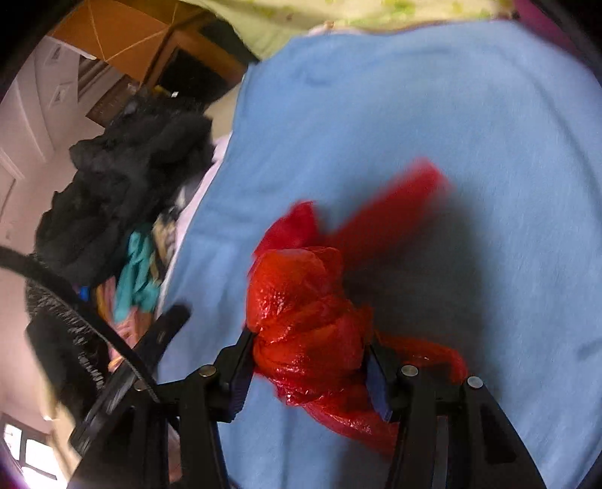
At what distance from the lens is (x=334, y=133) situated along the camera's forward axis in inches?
9.13

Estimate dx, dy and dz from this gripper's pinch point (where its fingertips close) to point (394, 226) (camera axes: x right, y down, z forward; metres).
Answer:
(0.058, -0.062, 0.015)

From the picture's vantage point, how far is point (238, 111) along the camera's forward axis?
1.430 feet

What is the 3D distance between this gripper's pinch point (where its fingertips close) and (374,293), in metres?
0.046

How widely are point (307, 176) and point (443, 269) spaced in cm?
16.9

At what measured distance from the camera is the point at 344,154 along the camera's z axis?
0.206 metres

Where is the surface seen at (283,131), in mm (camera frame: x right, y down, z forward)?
(-34, -211, 320)

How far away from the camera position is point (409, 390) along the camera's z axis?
0.066m

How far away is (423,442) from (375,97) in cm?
30.2

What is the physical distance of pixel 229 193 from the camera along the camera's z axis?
1.153 feet

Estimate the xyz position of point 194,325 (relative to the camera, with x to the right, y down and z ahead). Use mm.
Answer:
(-146, 80, 273)

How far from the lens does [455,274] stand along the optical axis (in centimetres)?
10.7

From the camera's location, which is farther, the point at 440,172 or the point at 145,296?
the point at 145,296

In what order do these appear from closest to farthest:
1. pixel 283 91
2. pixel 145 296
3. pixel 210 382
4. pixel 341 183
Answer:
pixel 210 382, pixel 341 183, pixel 283 91, pixel 145 296

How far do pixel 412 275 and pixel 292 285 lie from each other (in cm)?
7.3

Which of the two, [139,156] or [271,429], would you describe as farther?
[139,156]

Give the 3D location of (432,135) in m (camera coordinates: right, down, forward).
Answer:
(0.103, -0.104, 0.145)

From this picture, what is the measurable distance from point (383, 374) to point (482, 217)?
0.345 feet

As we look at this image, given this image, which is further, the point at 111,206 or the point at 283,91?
the point at 111,206

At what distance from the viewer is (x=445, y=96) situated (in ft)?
0.474

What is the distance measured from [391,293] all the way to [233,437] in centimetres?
19.0

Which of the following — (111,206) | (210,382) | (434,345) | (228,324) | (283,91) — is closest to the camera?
(210,382)

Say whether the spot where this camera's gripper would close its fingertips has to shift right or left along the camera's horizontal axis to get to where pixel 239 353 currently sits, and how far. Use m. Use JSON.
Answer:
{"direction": "left", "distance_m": 0.029}

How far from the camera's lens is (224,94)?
694 mm

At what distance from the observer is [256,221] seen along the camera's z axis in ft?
0.850

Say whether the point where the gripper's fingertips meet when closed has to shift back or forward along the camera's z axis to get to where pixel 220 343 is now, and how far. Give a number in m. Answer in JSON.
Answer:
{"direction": "forward", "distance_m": 0.094}

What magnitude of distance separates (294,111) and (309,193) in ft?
0.746
